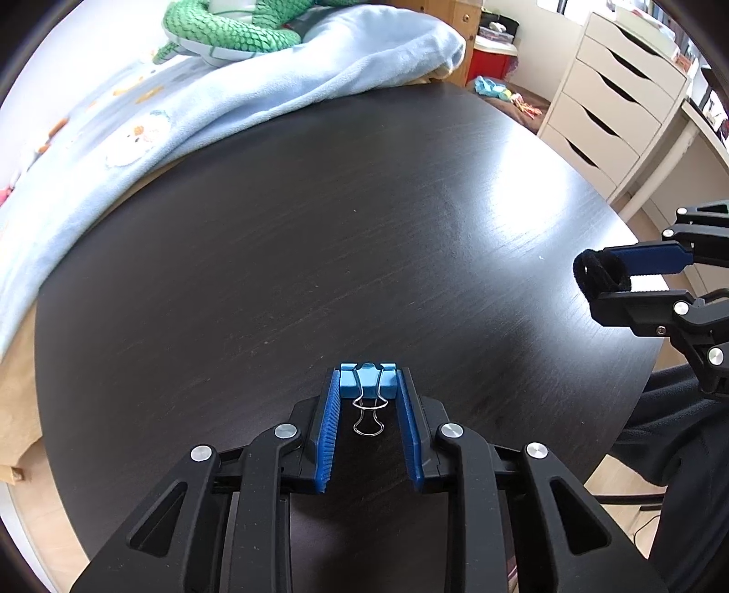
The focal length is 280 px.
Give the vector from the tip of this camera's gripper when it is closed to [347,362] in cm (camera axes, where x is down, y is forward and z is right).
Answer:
(-0.9, 0.4, -1.0)

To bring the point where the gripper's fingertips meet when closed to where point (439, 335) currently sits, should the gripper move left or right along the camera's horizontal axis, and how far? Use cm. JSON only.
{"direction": "right", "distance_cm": 3.7}

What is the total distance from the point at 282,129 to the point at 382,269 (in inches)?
7.17

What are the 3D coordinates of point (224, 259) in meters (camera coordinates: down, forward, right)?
(-0.031, 0.157, -0.089)

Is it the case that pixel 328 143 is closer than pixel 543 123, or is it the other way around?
pixel 328 143

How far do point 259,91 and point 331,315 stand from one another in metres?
0.24

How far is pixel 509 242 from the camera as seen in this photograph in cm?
16.7

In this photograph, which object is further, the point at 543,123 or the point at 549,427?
the point at 543,123

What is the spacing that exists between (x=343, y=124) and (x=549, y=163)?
8.13 inches

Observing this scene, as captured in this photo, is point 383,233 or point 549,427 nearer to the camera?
point 549,427

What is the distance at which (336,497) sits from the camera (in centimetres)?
10.9

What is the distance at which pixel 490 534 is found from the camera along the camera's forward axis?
1.60 inches

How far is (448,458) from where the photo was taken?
7.0cm

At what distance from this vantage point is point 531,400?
0.13 meters

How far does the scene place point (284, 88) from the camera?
0.21 metres

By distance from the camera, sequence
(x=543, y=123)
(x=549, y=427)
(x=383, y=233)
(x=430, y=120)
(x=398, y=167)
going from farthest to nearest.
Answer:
(x=543, y=123) → (x=430, y=120) → (x=398, y=167) → (x=383, y=233) → (x=549, y=427)

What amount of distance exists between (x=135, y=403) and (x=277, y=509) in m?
0.14

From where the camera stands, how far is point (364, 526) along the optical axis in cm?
10.3

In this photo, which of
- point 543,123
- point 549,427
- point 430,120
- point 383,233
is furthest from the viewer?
point 543,123

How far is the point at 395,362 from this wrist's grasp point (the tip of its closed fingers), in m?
0.02

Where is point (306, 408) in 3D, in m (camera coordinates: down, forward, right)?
(0.035, 0.094, -0.022)

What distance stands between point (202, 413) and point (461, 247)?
6.94 inches

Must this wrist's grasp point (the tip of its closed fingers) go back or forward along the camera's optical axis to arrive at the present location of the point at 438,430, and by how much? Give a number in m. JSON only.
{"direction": "back", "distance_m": 0.054}

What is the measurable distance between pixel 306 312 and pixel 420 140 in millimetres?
178

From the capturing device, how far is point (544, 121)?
2.162ft

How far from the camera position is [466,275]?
15.6 centimetres

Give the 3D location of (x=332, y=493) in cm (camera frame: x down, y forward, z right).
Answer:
(8.5, 10.9, -1.6)
